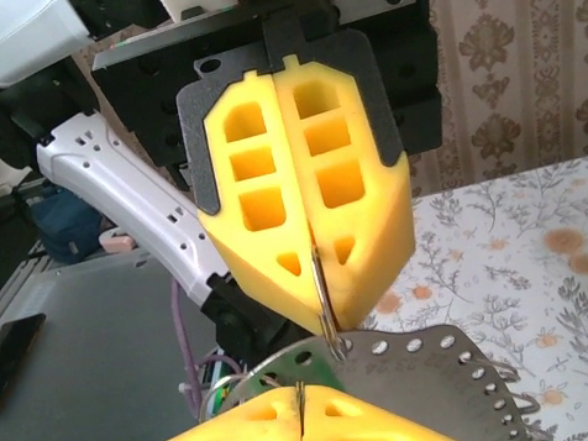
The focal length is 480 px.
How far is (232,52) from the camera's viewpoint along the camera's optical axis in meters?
0.13

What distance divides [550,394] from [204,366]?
352 mm

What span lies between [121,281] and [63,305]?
0.10m

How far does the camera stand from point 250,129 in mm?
124

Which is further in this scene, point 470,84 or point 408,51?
point 470,84

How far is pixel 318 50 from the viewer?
0.12 metres

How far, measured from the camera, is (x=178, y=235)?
1.344 feet

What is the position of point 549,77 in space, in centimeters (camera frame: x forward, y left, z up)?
(63.6, -33.8, 19.0)

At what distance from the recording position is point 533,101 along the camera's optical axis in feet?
2.15

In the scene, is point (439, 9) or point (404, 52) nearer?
point (404, 52)

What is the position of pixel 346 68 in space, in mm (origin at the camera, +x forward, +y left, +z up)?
(118, -13, 37)

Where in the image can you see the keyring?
(323,289)

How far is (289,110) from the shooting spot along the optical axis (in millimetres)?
118

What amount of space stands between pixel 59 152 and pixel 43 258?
0.57 meters

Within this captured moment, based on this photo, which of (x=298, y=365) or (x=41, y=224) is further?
(x=41, y=224)

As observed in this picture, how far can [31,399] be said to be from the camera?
595 millimetres

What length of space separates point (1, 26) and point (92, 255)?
1.882ft

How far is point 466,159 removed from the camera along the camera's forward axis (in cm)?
71.3
